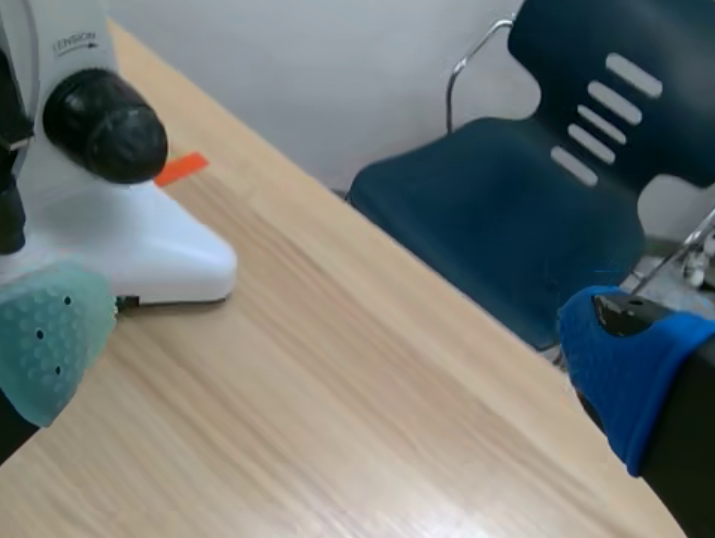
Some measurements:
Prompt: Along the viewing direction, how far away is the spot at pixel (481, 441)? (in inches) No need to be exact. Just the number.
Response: 16

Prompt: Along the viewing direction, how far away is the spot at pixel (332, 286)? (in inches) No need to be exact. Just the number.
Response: 18

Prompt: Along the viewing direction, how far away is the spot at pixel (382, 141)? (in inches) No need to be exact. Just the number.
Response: 54

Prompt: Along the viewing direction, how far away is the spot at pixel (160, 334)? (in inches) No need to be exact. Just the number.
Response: 16

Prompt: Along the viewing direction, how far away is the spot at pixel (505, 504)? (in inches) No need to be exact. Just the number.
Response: 15

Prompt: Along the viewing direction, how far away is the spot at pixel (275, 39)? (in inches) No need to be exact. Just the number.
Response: 46

